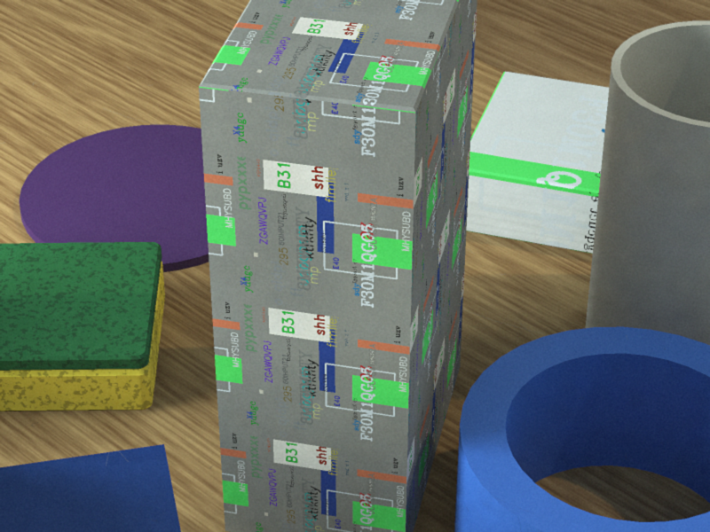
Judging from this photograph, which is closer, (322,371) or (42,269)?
(322,371)

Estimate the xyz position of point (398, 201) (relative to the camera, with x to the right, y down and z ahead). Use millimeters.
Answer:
(12, -17, 468)

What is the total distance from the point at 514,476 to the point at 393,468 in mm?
38

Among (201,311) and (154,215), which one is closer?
(201,311)

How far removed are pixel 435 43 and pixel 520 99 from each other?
0.245 m

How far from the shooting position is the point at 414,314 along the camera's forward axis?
49.5 centimetres

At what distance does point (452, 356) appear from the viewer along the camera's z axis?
597 mm

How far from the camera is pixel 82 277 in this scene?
626 millimetres

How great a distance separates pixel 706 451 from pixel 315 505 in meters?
0.127

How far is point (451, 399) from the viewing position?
24.03 inches

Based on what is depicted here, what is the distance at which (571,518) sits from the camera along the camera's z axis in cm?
49.5

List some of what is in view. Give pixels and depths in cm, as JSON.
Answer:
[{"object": "coaster", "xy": [123, 192], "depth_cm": 70.8}]

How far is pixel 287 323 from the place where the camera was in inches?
19.73

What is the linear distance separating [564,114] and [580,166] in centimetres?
3.9

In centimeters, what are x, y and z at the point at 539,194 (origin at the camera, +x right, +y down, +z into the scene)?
(7.1, -2.7, 67.2)

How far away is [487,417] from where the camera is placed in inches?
20.86

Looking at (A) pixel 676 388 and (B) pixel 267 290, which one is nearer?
(B) pixel 267 290

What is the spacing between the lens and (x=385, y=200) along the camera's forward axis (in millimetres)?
469
